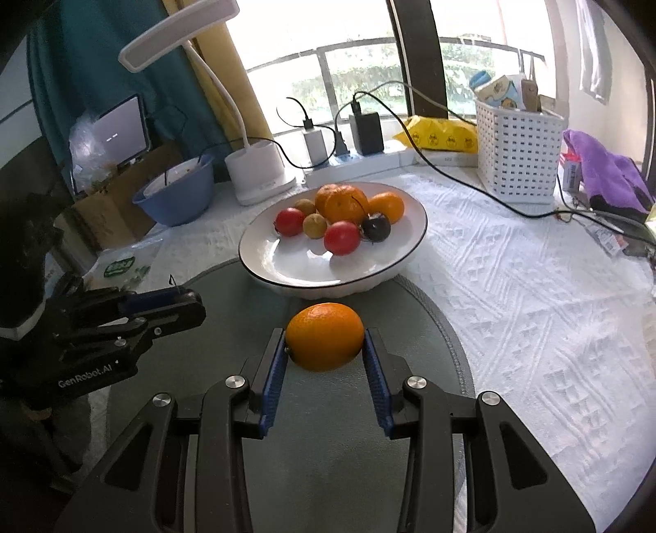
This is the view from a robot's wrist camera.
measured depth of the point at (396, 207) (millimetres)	230
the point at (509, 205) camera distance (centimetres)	23.4
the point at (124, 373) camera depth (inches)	3.4
